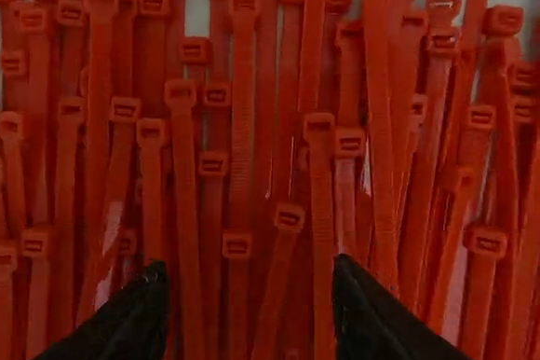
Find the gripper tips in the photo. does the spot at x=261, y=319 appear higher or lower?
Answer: lower
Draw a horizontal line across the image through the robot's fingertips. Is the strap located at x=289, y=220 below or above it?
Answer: above
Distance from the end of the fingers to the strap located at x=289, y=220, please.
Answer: 2.0 cm
